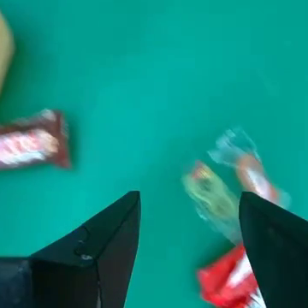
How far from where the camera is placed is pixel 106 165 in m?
0.222

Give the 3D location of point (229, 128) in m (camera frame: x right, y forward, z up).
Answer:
(0.063, 0.229, 0.021)

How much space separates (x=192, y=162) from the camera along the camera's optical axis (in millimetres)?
225

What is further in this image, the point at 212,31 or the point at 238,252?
the point at 212,31

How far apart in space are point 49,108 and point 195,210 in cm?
14.4

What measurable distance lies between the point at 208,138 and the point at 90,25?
137 mm

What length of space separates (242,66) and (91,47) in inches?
5.05

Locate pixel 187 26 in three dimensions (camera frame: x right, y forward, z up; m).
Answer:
(0.029, 0.236, 0.109)

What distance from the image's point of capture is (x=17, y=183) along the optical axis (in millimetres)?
218

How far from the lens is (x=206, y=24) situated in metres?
0.237

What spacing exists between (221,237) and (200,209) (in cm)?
2.8

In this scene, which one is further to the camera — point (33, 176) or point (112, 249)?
point (33, 176)

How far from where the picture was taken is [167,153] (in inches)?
8.86

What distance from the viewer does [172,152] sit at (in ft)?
0.739

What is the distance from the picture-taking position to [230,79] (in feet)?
0.764

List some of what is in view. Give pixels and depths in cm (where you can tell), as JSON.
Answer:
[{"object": "clear greenish sweet", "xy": [212, 192]}, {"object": "dark brown bar", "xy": [4, 146], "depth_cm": 20.1}]

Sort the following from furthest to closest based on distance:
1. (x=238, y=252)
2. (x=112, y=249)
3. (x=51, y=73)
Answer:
1. (x=51, y=73)
2. (x=238, y=252)
3. (x=112, y=249)

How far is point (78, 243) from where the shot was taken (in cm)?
6.5
